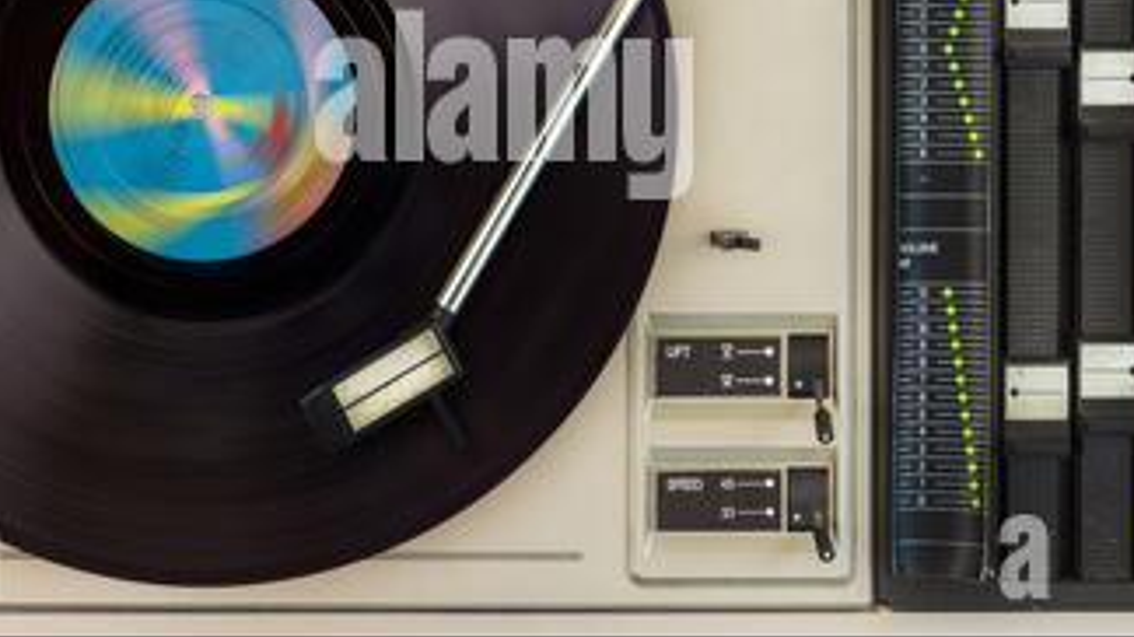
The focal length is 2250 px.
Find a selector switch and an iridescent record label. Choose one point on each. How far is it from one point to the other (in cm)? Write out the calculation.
Selector switch: at (719, 502), depth ≈ 75.3 cm
Iridescent record label: at (197, 106), depth ≈ 73.2 cm
Gap in the image plane ≈ 21.6 cm
Depth gap = 75.3 - 73.2 = 2.1 cm
Distance = √(gap in the image plane² + depth gap²) = √(21.6² + 2.1²) = 21.7 cm
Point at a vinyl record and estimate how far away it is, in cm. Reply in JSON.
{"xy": [169, 106], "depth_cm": 73.2}
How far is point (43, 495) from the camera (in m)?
0.721
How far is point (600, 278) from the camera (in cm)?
72.3
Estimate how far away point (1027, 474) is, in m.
0.742
